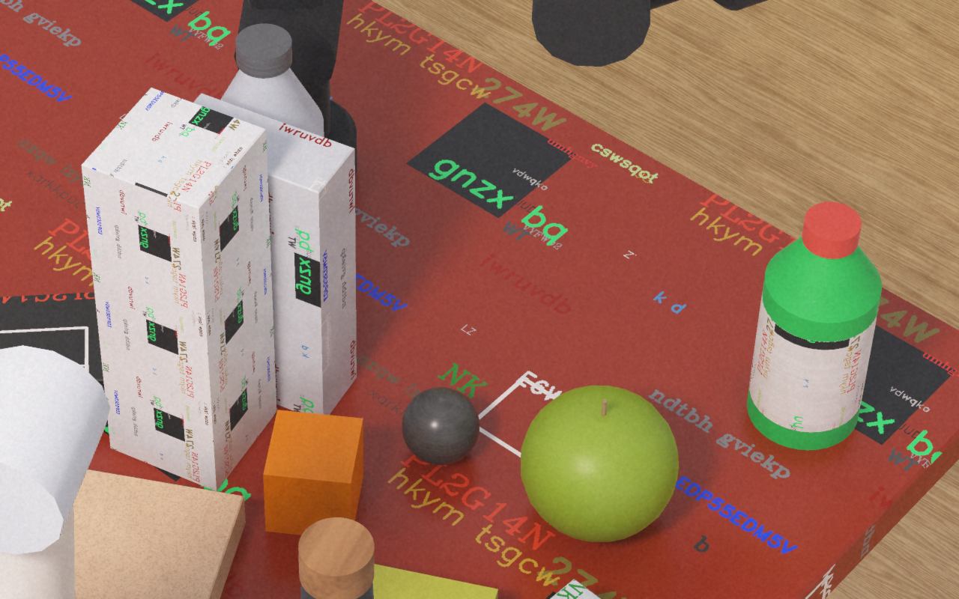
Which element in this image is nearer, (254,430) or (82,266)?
(254,430)

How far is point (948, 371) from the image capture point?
158.5cm

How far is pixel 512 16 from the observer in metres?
3.203

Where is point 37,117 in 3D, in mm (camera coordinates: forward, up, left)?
(1717, 113, 274)

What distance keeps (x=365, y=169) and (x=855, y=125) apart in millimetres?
1482

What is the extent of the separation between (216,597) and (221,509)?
50 mm

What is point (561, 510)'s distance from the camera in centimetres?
144.9

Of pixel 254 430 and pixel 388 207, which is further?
pixel 388 207

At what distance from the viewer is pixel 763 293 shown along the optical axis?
149.6cm

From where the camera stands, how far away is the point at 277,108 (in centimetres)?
148.8

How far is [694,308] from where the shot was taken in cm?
161.5

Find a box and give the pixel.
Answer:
[183,285]

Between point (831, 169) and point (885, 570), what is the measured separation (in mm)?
563

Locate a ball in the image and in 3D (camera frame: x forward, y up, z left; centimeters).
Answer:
(440,426), at (149.5, -6.8, 2.1)

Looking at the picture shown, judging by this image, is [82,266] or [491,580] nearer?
[491,580]

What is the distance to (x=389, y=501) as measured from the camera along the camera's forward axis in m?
1.506

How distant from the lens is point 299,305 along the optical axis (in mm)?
1485

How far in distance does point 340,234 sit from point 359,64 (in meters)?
0.314

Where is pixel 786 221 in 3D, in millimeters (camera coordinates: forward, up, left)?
(2974, 84, -329)
